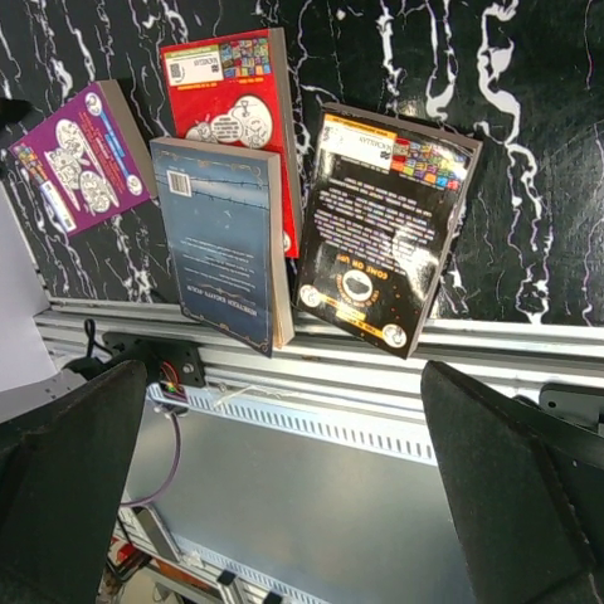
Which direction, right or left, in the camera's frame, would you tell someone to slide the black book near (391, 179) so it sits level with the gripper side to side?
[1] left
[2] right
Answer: 1
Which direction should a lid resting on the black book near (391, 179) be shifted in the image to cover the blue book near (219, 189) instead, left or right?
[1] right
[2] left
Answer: 2
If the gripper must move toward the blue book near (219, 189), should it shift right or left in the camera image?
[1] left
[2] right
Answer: 1
